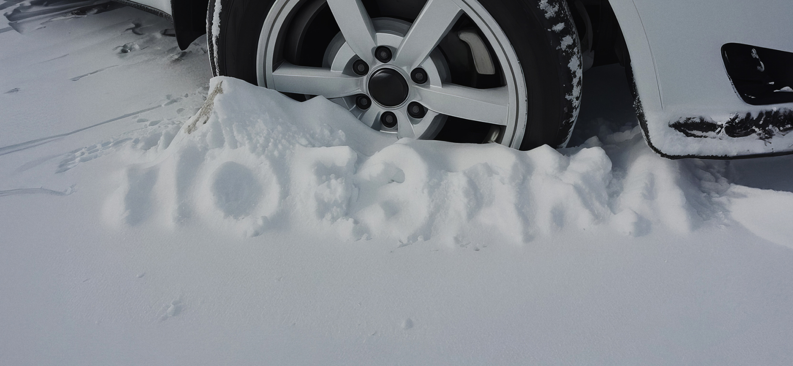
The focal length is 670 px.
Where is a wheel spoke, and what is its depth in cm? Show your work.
Pixel: (314, 82)
Endpoints: (272, 76), (360, 86)
Size in the image = √((360 − 272)² + (86 − 76)²) = 89 px
Physical size ≈ 15.0 cm
Depth = focal length × physical size ÷ size in the image = 670 × 15.0 ÷ 89 = 112.9 cm
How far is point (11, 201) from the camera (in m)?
1.137
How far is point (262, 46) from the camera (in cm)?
113.2
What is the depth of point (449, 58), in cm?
112.6
